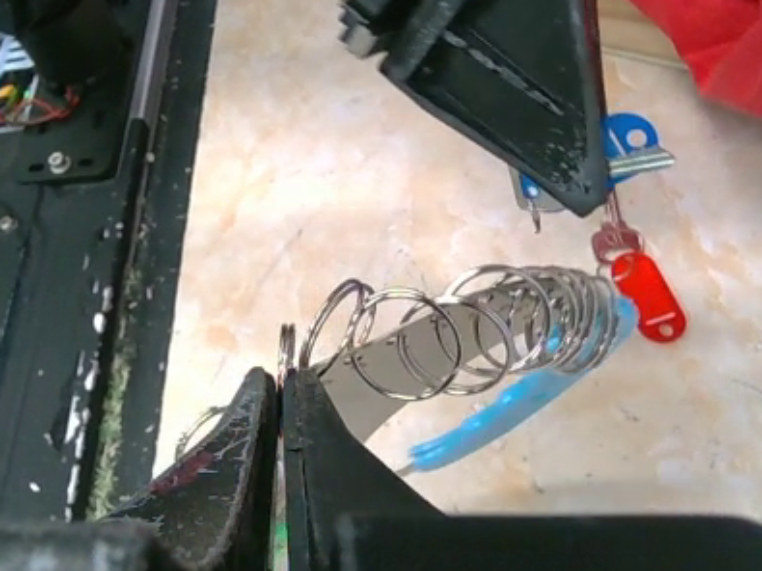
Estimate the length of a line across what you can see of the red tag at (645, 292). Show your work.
Physical size ≈ 4.7 cm
Edges: (626, 255), (671, 340)
Size in the image = √((671 − 626)² + (340 − 255)²) = 96 px
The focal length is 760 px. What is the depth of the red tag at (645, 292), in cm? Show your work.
Distance from the camera = focal length × physical size / size in the image = 760 × 4.7 / 96 = 37.2 cm
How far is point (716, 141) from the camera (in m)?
0.393
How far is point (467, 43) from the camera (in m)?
0.238
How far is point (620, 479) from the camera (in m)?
0.330
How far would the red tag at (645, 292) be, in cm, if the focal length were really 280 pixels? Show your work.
Distance from the camera = focal length × physical size / size in the image = 280 × 4.7 / 96 = 13.7 cm
